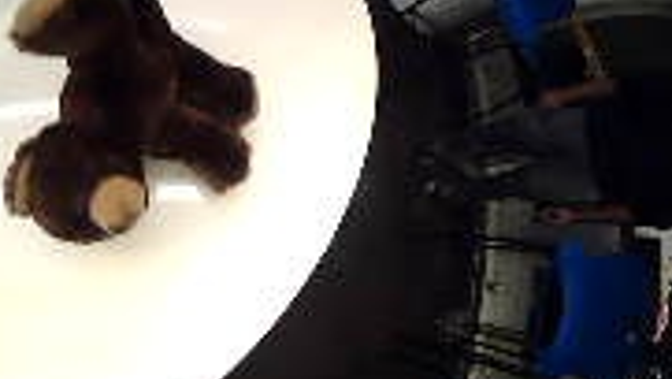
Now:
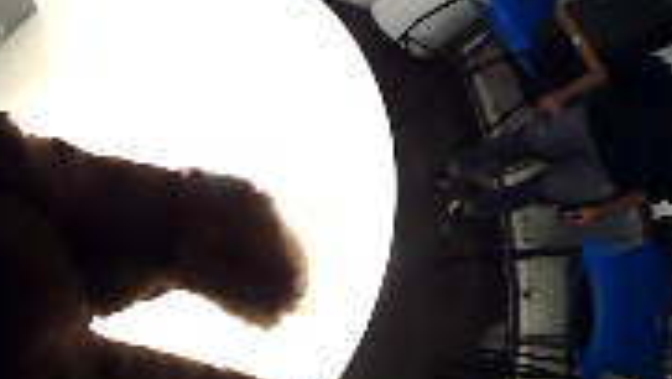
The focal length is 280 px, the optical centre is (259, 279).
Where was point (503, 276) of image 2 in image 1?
[471, 263]
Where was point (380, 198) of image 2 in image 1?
[352, 116]
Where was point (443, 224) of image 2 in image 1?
[416, 198]
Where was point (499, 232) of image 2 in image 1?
[473, 218]
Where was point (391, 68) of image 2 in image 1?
[392, 36]
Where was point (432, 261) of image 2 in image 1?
[400, 234]
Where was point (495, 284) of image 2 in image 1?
[462, 268]
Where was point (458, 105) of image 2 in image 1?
[452, 89]
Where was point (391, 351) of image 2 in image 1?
[347, 317]
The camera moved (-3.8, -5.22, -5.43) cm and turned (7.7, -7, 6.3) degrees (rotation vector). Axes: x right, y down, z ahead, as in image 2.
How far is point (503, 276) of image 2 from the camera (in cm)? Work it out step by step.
In image 1: (471, 263)
Lens distortion: too large to triangulate
Depth by eye ≈ 157.0 cm
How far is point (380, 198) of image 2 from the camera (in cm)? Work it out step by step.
In image 1: (352, 116)
Lens distortion: too large to triangulate
Depth by eye ≈ 34.5 cm
